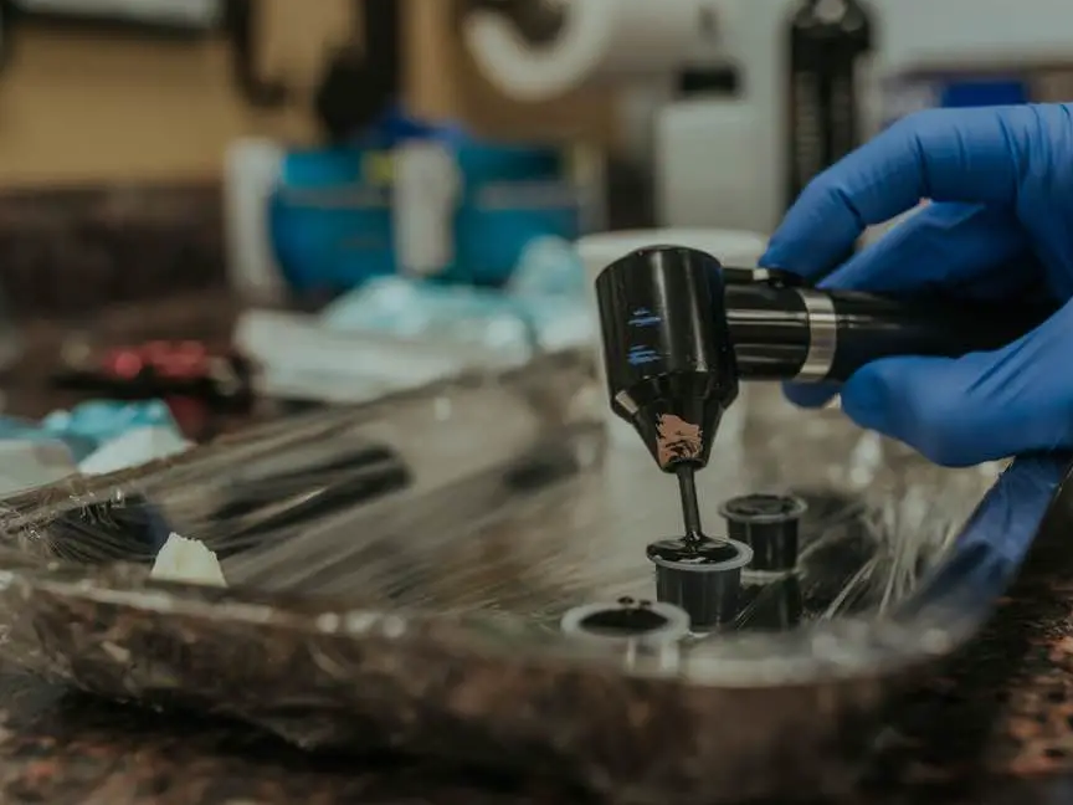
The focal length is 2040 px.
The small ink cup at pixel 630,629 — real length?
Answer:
About 0.8 in.
